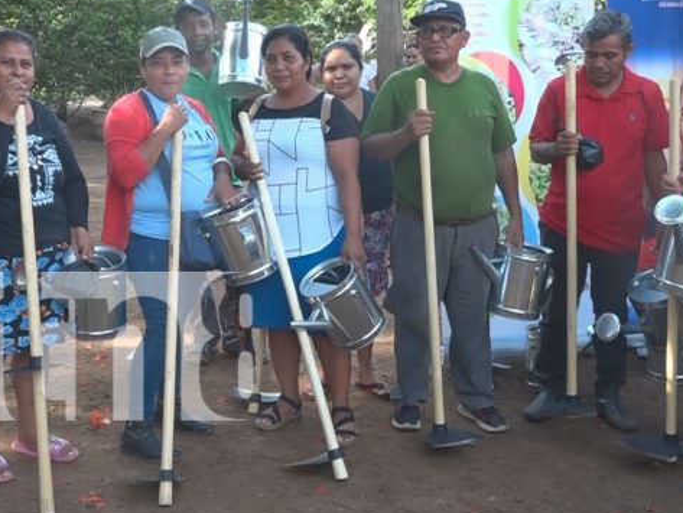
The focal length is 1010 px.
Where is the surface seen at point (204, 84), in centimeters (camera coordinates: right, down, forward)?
(-81, -101, 588)

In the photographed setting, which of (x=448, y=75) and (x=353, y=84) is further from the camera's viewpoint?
(x=353, y=84)

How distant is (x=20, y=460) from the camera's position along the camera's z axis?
186 inches

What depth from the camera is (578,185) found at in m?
5.23

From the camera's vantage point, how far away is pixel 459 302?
5178 millimetres

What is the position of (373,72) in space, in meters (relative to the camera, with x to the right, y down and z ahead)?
(0.29, -1.68, 9.18)

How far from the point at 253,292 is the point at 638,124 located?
2.12 meters

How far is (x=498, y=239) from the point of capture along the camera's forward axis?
535 centimetres

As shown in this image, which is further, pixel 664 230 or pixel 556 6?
pixel 556 6

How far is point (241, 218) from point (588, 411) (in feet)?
7.34

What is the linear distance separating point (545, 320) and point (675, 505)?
1394 mm

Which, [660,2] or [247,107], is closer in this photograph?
[247,107]

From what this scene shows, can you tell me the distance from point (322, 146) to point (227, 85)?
4.34 feet

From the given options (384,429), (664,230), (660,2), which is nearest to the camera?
(664,230)

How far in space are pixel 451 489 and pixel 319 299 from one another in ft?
3.42

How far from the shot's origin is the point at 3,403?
554cm

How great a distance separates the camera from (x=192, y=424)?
17.1ft

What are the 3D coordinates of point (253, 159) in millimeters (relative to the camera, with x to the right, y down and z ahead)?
(-400, -439, 4541)

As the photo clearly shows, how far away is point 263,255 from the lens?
14.9ft

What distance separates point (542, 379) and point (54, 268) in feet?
9.10

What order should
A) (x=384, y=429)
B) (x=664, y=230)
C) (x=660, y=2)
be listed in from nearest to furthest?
(x=664, y=230) → (x=384, y=429) → (x=660, y=2)

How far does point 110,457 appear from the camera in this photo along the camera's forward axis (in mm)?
4825

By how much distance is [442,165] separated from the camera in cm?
499
